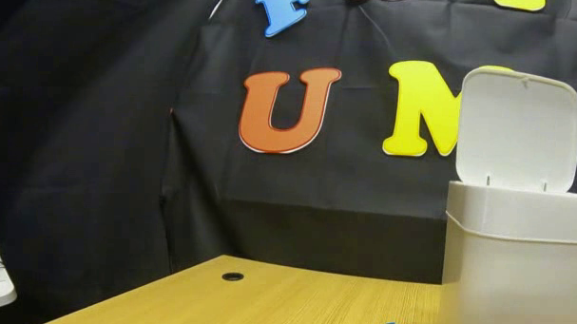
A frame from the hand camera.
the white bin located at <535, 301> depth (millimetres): 155
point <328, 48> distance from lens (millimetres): 834
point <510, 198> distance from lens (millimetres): 174
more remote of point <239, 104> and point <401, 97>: point <239, 104>
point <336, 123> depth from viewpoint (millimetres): 783
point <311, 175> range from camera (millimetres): 768
